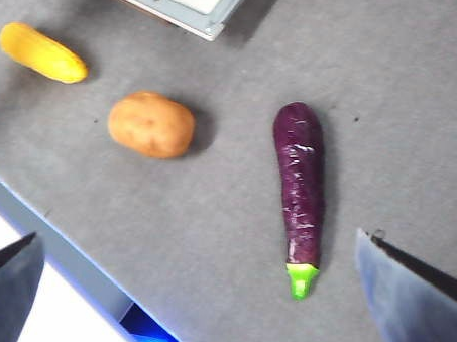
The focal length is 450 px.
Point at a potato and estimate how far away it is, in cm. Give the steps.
Position in the image: (150, 124)
Edges: (113, 106), (191, 142)
Apparent span = √((191 − 113)² + (142 − 106)²) = 86 px
Actual span ≈ 8.7 cm
Distance = focal length × actual span ÷ apparent span = 450 × 8.7 ÷ 86 = 45.5 cm
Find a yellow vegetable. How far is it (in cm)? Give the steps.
Position in the image: (43, 52)
Edges: (33, 71), (52, 38)
Apparent span = √((52 − 33)² + (71 − 38)²) = 38 px
Actual span ≈ 4.4 cm
Distance = focal length × actual span ÷ apparent span = 450 × 4.4 ÷ 38 = 52.1 cm
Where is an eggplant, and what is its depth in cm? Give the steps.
Position in the image: (301, 191)
Edges: (281, 202), (323, 198)
Apparent span = √((323 − 281)² + (202 − 198)²) = 42 px
Actual span ≈ 3.6 cm
Distance = focal length × actual span ÷ apparent span = 450 × 3.6 ÷ 42 = 38.6 cm
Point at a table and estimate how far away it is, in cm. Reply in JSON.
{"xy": [441, 97], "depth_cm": 40.5}
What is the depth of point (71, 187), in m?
0.496
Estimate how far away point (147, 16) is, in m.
0.544
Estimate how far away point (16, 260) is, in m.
0.107
